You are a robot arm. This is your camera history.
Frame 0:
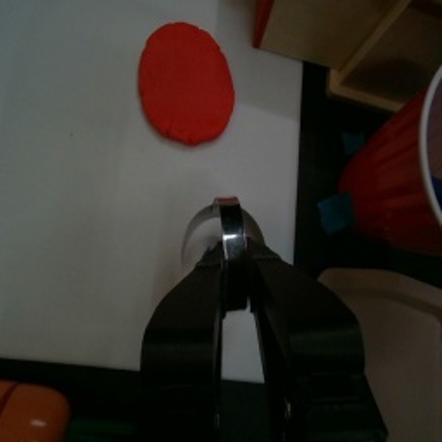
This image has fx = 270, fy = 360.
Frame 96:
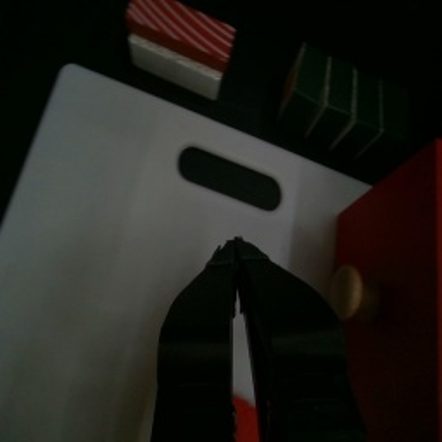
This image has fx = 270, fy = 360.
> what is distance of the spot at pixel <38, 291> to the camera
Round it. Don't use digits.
eighteen centimetres
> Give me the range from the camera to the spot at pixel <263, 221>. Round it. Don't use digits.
twenty-two centimetres
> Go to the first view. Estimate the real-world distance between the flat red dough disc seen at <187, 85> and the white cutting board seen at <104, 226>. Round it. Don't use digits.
eleven centimetres
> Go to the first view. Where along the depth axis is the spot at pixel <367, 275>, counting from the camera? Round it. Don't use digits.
twenty-two centimetres
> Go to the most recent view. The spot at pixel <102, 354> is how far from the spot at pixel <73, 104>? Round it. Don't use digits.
fifteen centimetres
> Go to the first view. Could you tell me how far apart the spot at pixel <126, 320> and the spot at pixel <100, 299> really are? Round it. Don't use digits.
two centimetres
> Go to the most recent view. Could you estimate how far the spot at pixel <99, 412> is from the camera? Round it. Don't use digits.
seventeen centimetres
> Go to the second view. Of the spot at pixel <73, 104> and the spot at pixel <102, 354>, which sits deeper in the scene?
the spot at pixel <73, 104>
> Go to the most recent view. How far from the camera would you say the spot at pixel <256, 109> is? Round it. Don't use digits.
twenty-four centimetres
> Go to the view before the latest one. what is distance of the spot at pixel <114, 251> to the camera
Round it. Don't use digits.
twenty-one centimetres
